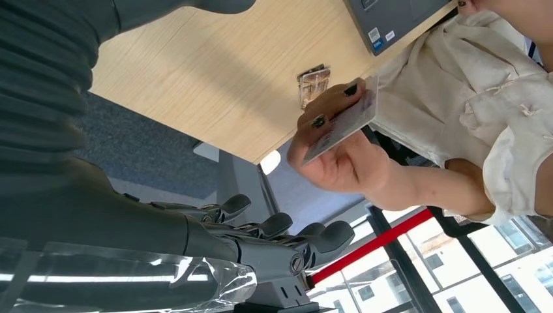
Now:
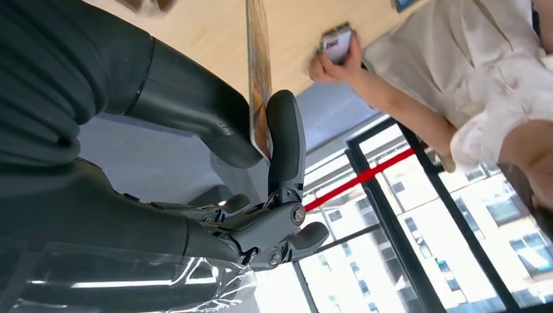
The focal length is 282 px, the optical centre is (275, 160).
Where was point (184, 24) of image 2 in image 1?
[147, 62]
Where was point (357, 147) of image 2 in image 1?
[380, 213]
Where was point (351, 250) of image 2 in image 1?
out of view
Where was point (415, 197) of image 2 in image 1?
[454, 273]
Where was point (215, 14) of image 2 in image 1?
[179, 53]
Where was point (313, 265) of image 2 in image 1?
out of view
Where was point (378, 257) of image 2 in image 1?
out of view
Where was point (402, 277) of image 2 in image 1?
out of view
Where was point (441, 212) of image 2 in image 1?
[484, 289]
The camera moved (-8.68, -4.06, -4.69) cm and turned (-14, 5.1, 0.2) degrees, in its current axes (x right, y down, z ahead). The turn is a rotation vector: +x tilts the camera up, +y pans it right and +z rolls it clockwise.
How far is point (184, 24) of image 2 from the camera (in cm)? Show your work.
Same point in image 1: (147, 62)
Lens distortion: small
With the camera's turn undone = (147, 62) rotated by (14, -5.1, -0.2) degrees = (95, -31)
Parallax in x = 95 − 184 = -89 px
Pixels from centre = 95 − 275 = -180 px
Depth = (focal length × move right − pixels from centre × move ahead) ÷ parallax = (282 × (-8.68) − (-180) × (-4.69)) ÷ (-89) = (-2447.76 − 844.2) ÷ (-89) = -3291.96 ÷ (-89) = 37.0 cm
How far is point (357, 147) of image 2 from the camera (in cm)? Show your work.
Same point in image 1: (380, 213)
Lens distortion: small
With the camera's turn undone = (380, 213) rotated by (14, -5.1, -0.2) degrees = (351, 143)
Parallax in x = 351 − 357 = -6 px, too small to triangulate
Estimated depth ≈ 366.0 cm
